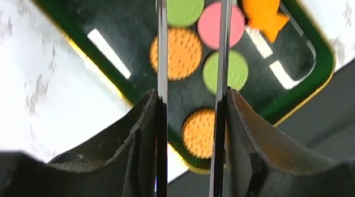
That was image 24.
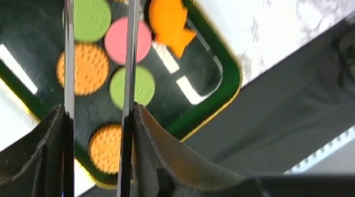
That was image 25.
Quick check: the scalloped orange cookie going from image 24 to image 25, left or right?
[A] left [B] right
[A] left
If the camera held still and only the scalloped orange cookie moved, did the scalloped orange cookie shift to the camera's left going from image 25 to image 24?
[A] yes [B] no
[B] no
